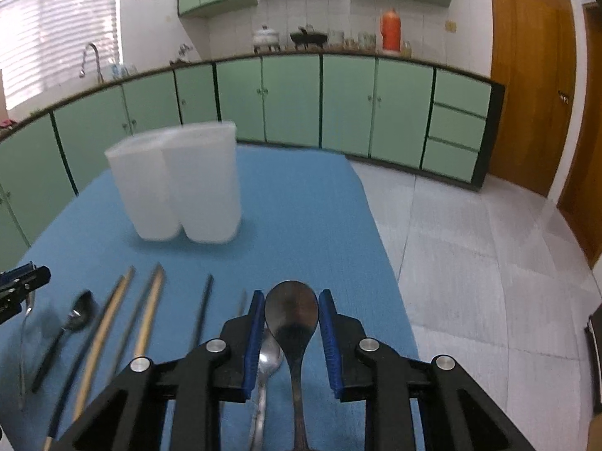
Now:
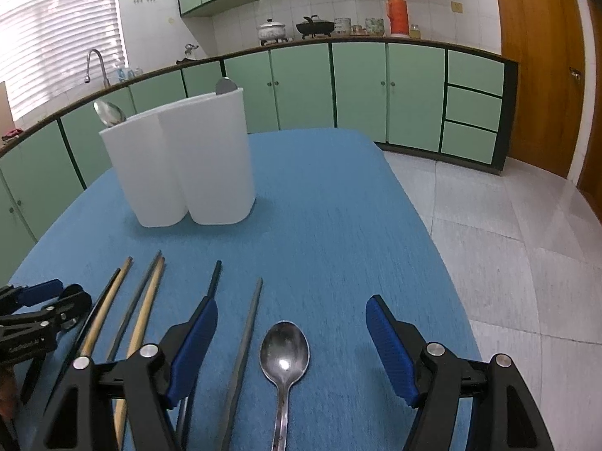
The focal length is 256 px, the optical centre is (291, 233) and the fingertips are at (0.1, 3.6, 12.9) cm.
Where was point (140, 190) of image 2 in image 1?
[141, 208]
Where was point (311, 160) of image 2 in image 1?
[291, 185]
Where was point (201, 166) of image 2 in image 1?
[196, 194]
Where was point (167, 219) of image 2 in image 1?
[164, 233]
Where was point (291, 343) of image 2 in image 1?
[268, 341]
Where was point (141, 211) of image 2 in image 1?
[140, 225]
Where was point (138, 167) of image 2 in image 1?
[141, 189]
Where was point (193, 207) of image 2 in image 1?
[187, 225]
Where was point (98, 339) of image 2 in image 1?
[108, 339]
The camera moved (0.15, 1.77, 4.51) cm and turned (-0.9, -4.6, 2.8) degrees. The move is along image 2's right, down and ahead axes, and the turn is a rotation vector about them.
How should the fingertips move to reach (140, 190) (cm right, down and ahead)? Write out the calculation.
Match in image 1: (141, 208)
Lens distortion: large, but it mostly cancels out here
With the camera's turn undone = (141, 208) rotated by (0.9, 4.6, -2.8) degrees = (166, 212)
Shift in x = 166 - 140 = 26 px
Pixels from centre = 166 - 291 = -125 px
Depth = (focal length * move right - pixels from centre * move ahead) / shift = (256 * 0.15 - (-125) * 4.51) / 26 = (38.4 - (-563.75)) / 26 = 602.15 / 26 = 23.2 cm
Right of the camera: about -15.8 cm
Down from the camera: about -4.5 cm
From the fingertips = (right, down, depth) - fingertips = (-15.8, -4.5, 23.2) - (0.1, 3.6, 12.9) = (-15.9, -8.1, 10.3) cm
Would the fingertips close on that exact spot? no
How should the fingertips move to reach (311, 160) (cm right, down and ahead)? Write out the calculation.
Match in image 1: (291, 185)
Lens distortion: small
With the camera's turn undone = (291, 185) rotated by (0.9, 4.6, -2.8) degrees = (309, 180)
Shift in y = 180 - 160 = 20 px
Pixels from centre = 180 - 233 = -53 px
Depth = (focal length * move down - pixels from centre * move ahead) / shift = (256 * 1.77 - (-53) * 4.51) / 20 = (453.12 - (-239.03)) / 20 = 692.15 / 20 = 34.6 cm
Right of the camera: about 2.8 cm
Down from the camera: about -10.1 cm
From the fingertips = (right, down, depth) - fingertips = (2.8, -10.1, 34.6) - (0.1, 3.6, 12.9) = (2.7, -13.7, 21.7) cm
Would the fingertips close on that exact spot? no
